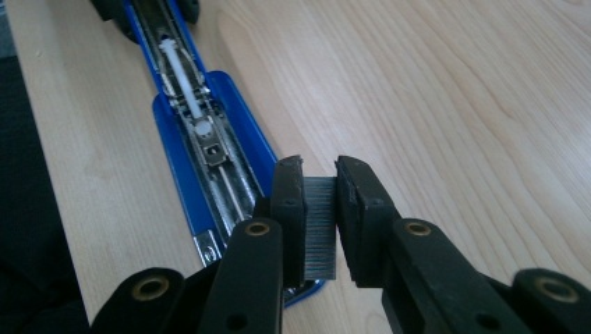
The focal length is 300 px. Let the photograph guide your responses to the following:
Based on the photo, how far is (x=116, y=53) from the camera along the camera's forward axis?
191mm

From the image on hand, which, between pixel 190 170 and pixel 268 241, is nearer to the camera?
pixel 268 241

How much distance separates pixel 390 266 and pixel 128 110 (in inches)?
6.78

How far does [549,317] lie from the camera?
0.164ft

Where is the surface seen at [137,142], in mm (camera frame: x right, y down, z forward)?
(-91, -14, 174)

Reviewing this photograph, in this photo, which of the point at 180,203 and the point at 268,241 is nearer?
the point at 268,241

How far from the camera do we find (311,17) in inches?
7.89

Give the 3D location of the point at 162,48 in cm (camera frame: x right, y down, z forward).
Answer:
(-6.7, -6.0, 15.3)

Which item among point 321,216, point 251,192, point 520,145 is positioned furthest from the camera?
point 520,145

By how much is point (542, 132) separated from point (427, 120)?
0.224 ft

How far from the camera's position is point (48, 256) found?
23.7 centimetres

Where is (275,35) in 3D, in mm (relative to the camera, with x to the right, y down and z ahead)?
(-13, -85, 196)

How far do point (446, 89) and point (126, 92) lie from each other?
19.6 centimetres

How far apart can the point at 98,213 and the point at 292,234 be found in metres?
0.14

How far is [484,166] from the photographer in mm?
171

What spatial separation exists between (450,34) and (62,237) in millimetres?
321

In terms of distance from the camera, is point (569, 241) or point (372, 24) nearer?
point (569, 241)

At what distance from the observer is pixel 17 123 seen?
0.723 ft

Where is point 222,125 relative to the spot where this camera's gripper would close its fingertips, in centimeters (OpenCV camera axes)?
(-4.5, -2.7, 3.7)

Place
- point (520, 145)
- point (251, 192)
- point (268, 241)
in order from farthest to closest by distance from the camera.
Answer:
point (520, 145) > point (251, 192) > point (268, 241)

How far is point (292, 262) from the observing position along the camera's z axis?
79 millimetres

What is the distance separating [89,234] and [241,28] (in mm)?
151

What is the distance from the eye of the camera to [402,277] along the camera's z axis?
0.07m

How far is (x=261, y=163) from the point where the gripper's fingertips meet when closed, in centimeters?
5.5

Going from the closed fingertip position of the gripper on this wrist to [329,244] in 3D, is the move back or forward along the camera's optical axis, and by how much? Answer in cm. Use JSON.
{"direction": "back", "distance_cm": 1.7}

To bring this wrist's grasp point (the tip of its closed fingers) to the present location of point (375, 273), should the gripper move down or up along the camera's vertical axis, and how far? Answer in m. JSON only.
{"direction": "down", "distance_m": 0.021}

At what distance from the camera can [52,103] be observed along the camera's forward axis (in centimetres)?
18.1
